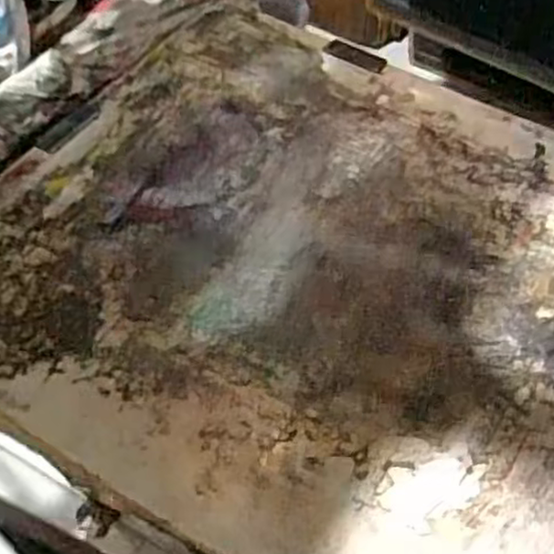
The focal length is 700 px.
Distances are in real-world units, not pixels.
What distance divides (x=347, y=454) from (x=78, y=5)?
75.2cm

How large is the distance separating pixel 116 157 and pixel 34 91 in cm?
13.4

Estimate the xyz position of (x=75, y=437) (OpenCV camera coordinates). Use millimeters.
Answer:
(-169, 142, 641)

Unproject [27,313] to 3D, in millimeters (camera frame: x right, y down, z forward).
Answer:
(-230, 40, 735)

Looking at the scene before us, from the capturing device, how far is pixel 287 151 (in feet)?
2.704

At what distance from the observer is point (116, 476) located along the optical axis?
609 millimetres

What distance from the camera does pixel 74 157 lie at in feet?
2.832

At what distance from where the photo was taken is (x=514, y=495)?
552mm

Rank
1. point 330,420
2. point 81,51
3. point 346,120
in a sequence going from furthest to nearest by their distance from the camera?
1. point 81,51
2. point 346,120
3. point 330,420

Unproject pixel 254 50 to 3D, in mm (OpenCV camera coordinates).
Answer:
(-18, -277, 954)

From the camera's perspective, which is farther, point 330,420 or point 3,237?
point 3,237

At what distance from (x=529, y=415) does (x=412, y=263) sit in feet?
0.672

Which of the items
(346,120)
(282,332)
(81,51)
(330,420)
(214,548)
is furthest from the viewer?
(81,51)

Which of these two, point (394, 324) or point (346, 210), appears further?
point (346, 210)

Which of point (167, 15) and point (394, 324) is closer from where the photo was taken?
point (394, 324)

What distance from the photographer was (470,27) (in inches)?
61.65

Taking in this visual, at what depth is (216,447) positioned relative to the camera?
0.620m

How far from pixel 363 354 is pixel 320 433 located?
91mm

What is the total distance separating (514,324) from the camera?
65.6cm

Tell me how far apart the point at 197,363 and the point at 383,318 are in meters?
0.181

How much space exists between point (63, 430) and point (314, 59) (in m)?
0.552

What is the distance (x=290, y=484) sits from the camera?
0.592 metres

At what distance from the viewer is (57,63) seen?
908 mm
